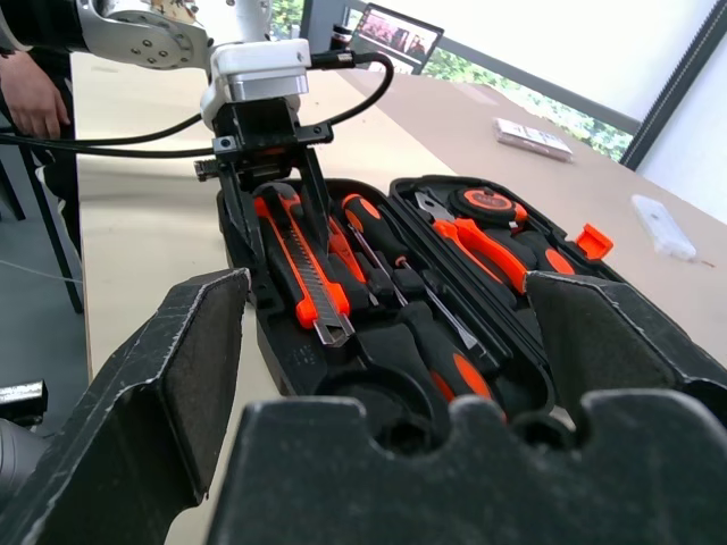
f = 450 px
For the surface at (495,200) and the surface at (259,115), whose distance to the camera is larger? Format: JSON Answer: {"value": "surface at (495,200)"}
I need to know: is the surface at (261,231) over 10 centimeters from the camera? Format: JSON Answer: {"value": true}
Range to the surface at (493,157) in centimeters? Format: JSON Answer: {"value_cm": 62.6}
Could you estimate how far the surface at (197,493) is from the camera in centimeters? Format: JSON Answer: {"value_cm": 6.8}
